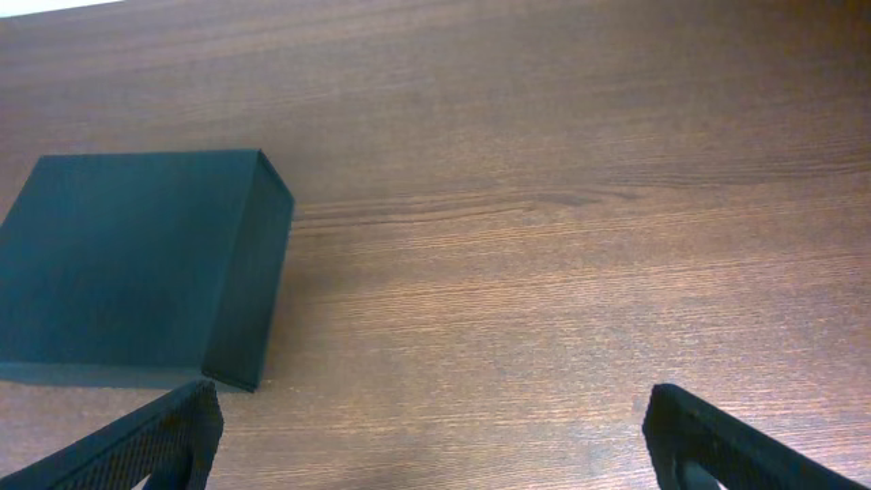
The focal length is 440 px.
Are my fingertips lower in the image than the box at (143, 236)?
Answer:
Yes.
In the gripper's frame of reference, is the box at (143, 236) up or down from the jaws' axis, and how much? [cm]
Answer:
It's 6.3 centimetres down.
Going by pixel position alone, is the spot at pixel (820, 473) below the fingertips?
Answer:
Yes.
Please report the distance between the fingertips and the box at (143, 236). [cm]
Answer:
About 32.9 centimetres from the box.
